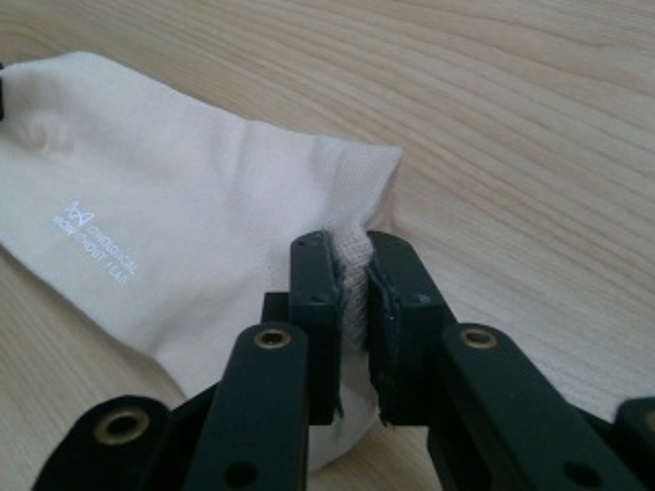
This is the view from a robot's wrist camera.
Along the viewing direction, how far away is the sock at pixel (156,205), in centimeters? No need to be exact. Approximately 14 cm
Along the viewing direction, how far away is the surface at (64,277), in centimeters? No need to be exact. Approximately 12 cm
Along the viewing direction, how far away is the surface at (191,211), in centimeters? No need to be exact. Approximately 13 cm
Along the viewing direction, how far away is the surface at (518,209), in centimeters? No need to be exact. Approximately 14 cm
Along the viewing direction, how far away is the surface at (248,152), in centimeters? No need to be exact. Approximately 14 cm
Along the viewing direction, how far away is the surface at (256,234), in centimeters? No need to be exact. Approximately 12 cm
